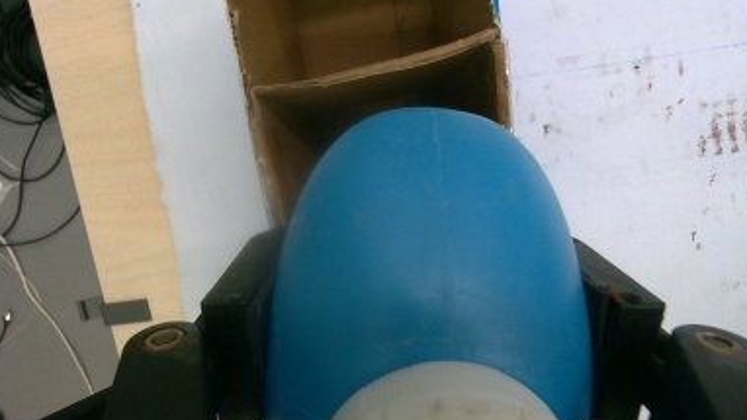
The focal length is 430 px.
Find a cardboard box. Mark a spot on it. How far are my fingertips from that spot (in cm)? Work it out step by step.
Where the fingertips would meet: at (405, 257), depth ≈ 11.4 cm
Cardboard box: at (351, 57), depth ≈ 31.6 cm
Ahead = object depth - fingertip depth = 31.6 - 11.4 = 20.2 cm
Right of the fingertips ≈ -2.3 cm
Down from the fingertips ≈ -13.6 cm
Distance = sqrt(ahead^2 + right^2 + down^2) = sqrt(20.2^2 + (-2.3)^2 + (-13.6)^2) = 24.5 cm
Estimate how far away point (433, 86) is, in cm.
26.6
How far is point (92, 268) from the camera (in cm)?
110.4
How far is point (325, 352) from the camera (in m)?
0.069
